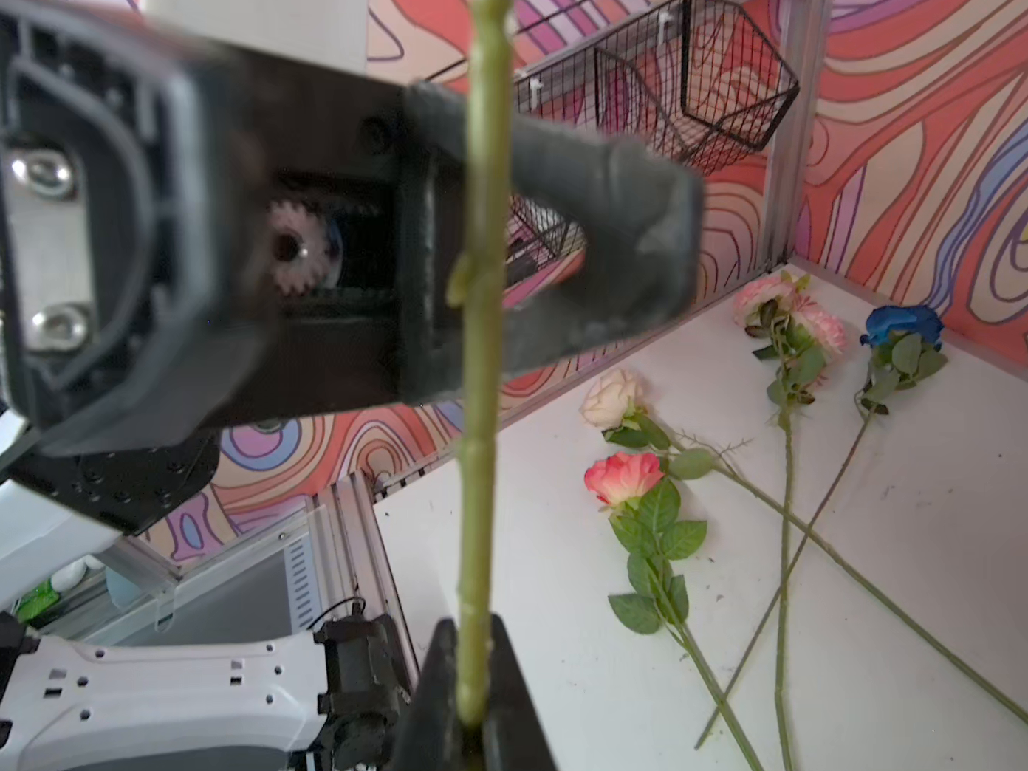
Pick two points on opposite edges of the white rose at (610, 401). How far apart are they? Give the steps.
Physical size: about 8.1 cm
Opposite edges: (589, 423), (636, 376)
Size in pixels = sqrt((636 - 589)^2 + (423 - 376)^2) = 66 px
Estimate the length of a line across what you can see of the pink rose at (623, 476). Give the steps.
Physical size: about 7.8 cm
Opposite edges: (590, 490), (658, 463)
Size in pixels = sqrt((658 - 590)^2 + (490 - 463)^2) = 73 px
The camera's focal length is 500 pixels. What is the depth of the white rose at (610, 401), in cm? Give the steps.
Depth = focal length * physical size / size in pixels = 500 * 8.1 / 66 = 61.4 cm
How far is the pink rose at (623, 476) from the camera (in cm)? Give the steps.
Depth = focal length * physical size / size in pixels = 500 * 7.8 / 73 = 53.4 cm
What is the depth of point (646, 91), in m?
0.538
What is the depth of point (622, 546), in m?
0.541
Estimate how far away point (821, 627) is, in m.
0.440
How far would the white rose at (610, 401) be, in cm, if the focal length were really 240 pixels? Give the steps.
Depth = focal length * physical size / size in pixels = 240 * 8.1 / 66 = 29.5 cm
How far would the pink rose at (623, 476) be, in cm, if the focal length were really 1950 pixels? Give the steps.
Depth = focal length * physical size / size in pixels = 1950 * 7.8 / 73 = 208.4 cm
